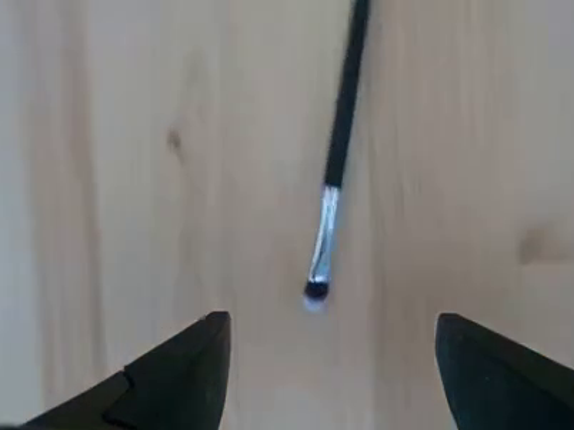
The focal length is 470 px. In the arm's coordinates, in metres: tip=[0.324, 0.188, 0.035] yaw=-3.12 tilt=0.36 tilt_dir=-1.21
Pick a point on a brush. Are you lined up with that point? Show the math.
Brush: pixel (320, 266)
Going straight down, the gripper lands at: (343, 307)
Gap right in the image ≈ -0.007 m
Gap up in the image ≈ 0.013 m
Image right, in the arm's axes = (cos(yaw), sin(yaw)) = (cos(-3.12), sin(-3.12)) = (-1.000, -0.022)
Image up, in the arm's axes = (-sin(yaw), cos(yaw)) = (0.022, -1.000)
Move = gap right × image right + gap up × image up = -0.007 × (-1.000, -0.022) + 0.013 × (0.022, -1.000) = (0.007, -0.013) m
Goal = tip + move = (0.324, 0.188) + (0.007, -0.013) = (0.331, 0.175) m
Distance to move = √(0.007² + (-0.013)²) = 0.015 m
Lined up (within 0.02 m)? 0.015 < 0.02, so yes
